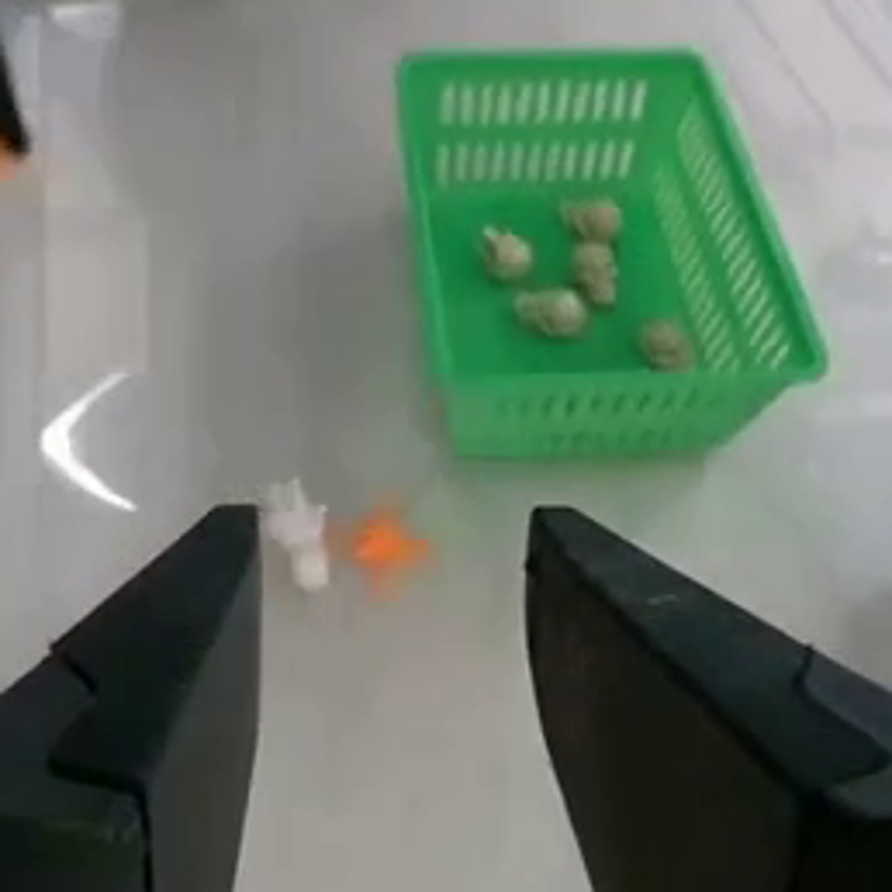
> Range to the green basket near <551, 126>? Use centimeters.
Somewhere near 41.8 centimeters.
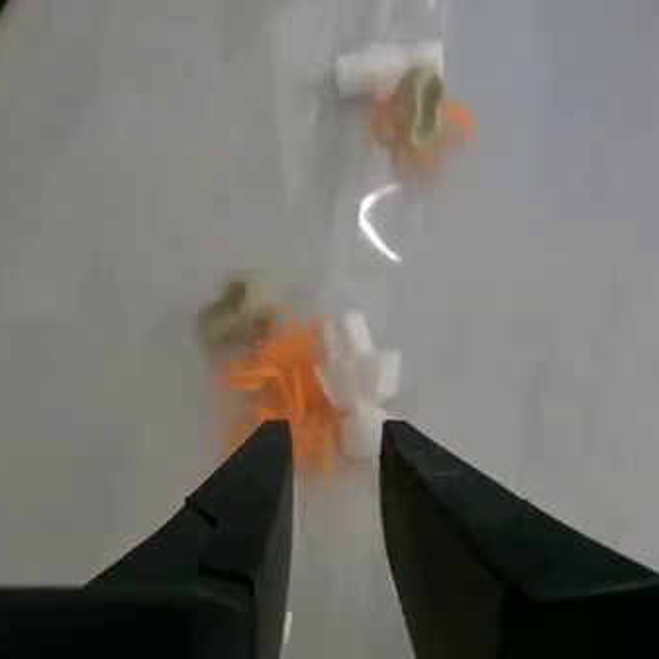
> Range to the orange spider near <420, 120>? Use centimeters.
Somewhere near 18.9 centimeters.
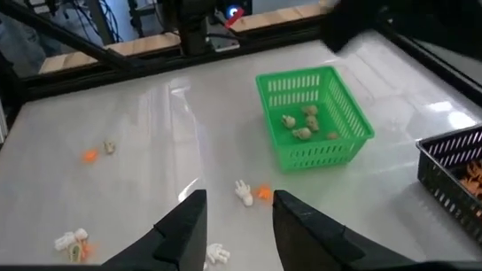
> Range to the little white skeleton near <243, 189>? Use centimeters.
Somewhere near 34.5 centimeters.
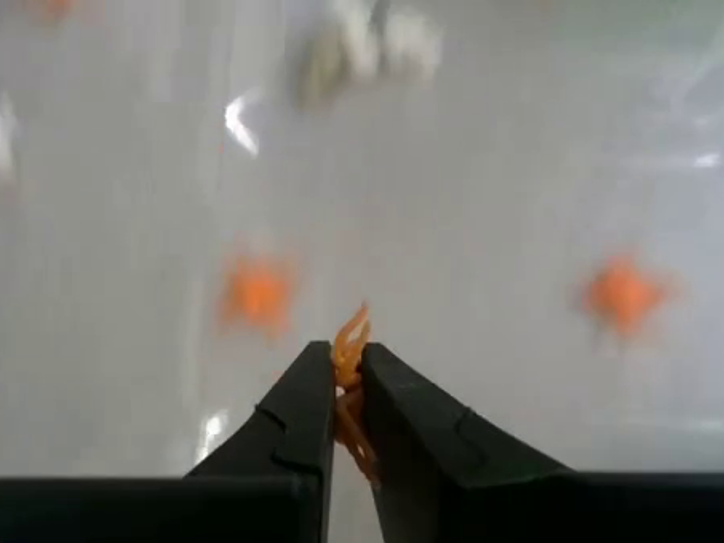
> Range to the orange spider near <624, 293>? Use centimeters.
Somewhere near 17.8 centimeters.
